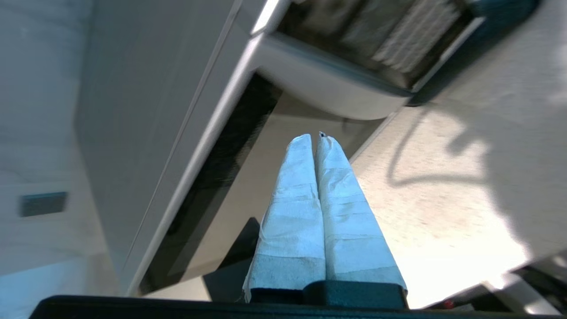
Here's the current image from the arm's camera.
From the viewpoint of this photo, the spot at pixel 148,184 is 29 cm away.
The spot at pixel 287,27 lies at roughly 18 cm from the camera.
From the viewpoint of this photo, the spot at pixel 389,133 is 41 cm away.
The depth of the spot at pixel 180,148 is 24 cm.
